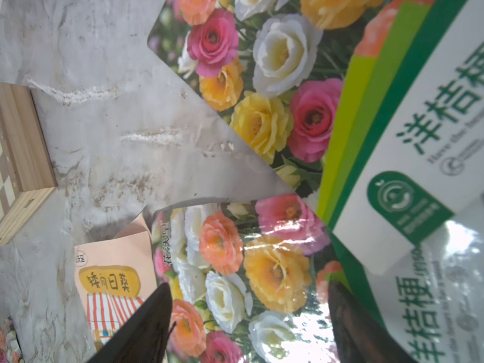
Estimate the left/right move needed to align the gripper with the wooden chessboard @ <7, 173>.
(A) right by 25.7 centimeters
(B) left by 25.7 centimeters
(B) left by 25.7 centimeters

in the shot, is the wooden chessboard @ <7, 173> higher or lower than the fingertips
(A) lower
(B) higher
(B) higher

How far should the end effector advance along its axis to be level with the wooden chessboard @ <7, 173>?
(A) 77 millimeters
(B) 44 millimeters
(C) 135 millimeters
(C) 135 millimeters

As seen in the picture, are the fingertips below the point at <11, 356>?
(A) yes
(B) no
(B) no

